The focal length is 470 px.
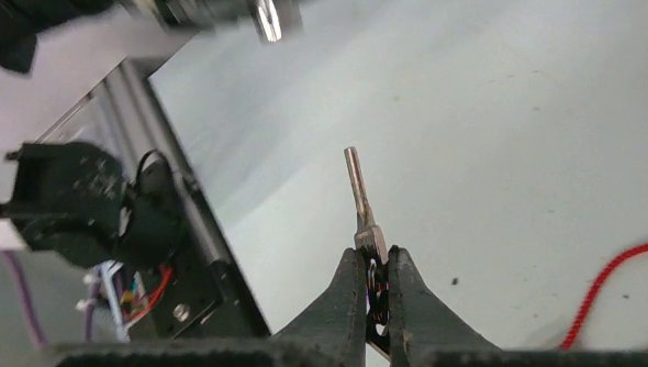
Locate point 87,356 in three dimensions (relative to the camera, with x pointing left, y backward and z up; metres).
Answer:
(0.017, -0.036, -0.013)

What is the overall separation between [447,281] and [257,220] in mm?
196

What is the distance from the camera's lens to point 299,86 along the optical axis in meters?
0.50

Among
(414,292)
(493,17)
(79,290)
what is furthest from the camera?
(79,290)

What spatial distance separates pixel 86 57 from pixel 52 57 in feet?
0.12

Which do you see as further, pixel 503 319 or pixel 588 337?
pixel 503 319

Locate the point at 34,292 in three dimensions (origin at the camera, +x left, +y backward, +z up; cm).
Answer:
(33.0, -57.9, -12.7)

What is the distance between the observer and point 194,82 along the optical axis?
0.59m

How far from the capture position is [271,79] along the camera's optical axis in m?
0.53

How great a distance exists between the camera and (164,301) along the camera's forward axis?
0.46 m

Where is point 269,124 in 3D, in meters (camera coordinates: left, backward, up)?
(0.054, -0.499, 0.060)

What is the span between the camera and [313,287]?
39.6 centimetres

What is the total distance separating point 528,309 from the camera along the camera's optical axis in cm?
30.3

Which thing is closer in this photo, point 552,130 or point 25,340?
point 552,130

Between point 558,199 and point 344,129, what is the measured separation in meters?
0.20

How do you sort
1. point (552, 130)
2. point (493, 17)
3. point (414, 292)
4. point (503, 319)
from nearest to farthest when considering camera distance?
point (414, 292) → point (503, 319) → point (552, 130) → point (493, 17)

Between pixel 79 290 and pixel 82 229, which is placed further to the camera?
pixel 79 290

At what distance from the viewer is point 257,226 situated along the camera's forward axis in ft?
1.49

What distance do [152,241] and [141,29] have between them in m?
0.34

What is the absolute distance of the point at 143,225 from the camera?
0.44m

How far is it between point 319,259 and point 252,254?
0.239 feet

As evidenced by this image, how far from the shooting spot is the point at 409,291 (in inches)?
4.00

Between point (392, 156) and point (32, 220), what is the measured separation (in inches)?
10.95
